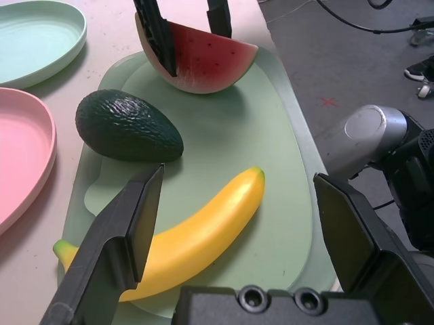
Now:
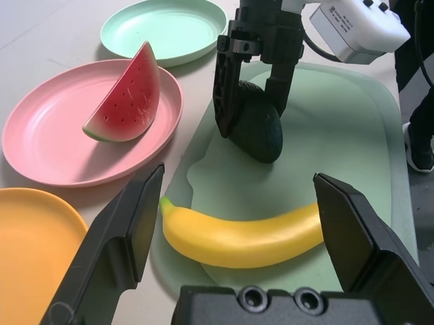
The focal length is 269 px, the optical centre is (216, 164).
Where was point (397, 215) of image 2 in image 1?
[309, 168]
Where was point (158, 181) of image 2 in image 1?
on the gripper
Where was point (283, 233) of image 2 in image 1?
[206, 229]
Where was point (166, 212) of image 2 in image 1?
[66, 257]
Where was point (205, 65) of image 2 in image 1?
[74, 74]
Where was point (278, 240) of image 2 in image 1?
[203, 239]
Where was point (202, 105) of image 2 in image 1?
hidden
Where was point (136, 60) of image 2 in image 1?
out of view
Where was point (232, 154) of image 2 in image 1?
[132, 162]
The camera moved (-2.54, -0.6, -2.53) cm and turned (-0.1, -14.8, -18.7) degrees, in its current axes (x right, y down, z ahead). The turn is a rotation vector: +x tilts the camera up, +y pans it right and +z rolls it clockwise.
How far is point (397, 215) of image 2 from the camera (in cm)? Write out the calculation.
In image 1: (309, 168)
Lens distortion: small
With the camera's turn undone = (309, 168) rotated by (0.1, 14.8, 18.7) degrees = (388, 214)
Disparity in x = 388 − 397 = -9 px, too small to triangulate
Depth by eye ≈ 23.5 cm
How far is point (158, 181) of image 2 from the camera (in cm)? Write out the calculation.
In image 1: it moves with the camera, so can't triangulate
Depth by eye ≈ 11.7 cm
